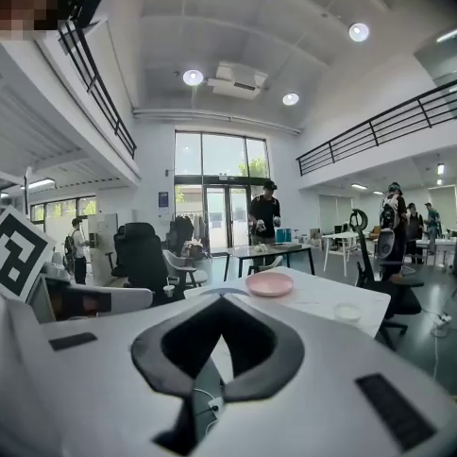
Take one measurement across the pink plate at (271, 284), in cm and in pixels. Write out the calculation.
Actual span ≈ 23.8 cm
Edges: (245, 284), (293, 284)
Apparent span = 293 - 245 = 48 px
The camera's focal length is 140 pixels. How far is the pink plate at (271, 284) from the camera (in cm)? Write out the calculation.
Depth = focal length * actual span / apparent span = 140 * 23.8 / 48 = 69.4 cm
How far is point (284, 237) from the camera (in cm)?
372.6
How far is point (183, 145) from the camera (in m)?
4.31
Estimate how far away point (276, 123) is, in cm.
448.7
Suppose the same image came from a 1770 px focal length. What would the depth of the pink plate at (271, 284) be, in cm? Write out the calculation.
Depth = focal length * actual span / apparent span = 1770 * 23.8 / 48 = 877.6 cm
